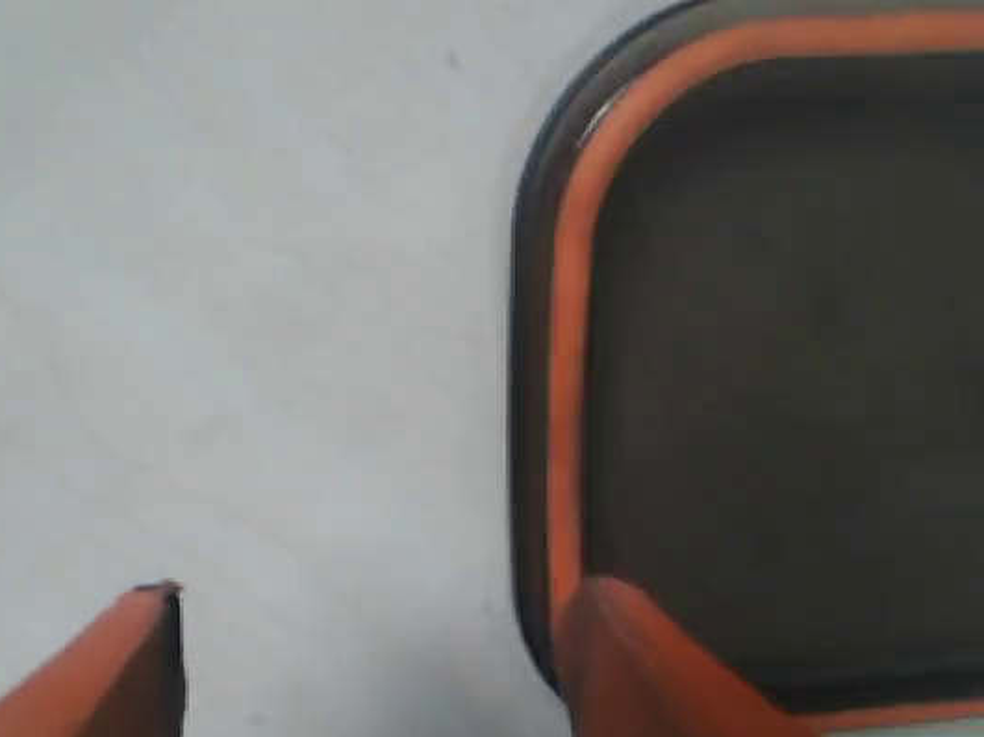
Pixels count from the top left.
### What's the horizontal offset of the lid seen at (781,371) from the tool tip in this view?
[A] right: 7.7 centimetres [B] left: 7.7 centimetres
[A]

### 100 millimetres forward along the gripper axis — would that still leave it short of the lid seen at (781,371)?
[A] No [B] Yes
[A]

